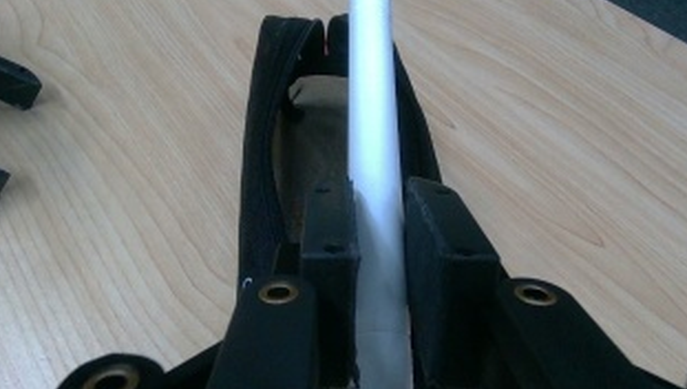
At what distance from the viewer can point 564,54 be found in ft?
1.06

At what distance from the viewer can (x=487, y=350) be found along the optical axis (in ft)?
0.25

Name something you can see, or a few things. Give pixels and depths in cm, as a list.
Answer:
- white pen (372, 100): 11.8 cm

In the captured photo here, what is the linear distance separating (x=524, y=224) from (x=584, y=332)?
0.612 feet

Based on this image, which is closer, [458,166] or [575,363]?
[575,363]

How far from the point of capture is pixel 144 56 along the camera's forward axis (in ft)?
0.99

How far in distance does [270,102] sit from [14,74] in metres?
0.17

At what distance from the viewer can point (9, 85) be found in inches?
10.07

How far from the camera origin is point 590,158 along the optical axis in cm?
26.9

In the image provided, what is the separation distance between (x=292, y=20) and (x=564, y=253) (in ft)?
0.55

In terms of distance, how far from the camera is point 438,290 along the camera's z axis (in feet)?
0.25

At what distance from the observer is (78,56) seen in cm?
29.8

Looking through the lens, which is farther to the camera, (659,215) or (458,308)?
(659,215)

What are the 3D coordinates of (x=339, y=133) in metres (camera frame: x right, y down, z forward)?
(-0.003, -0.034, 0.268)

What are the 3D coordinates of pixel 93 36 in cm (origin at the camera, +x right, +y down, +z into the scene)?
(-16.4, -10.4, 31.0)

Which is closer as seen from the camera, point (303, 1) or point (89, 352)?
point (89, 352)

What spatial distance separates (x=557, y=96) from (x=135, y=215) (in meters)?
0.25

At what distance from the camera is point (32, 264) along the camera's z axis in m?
0.21
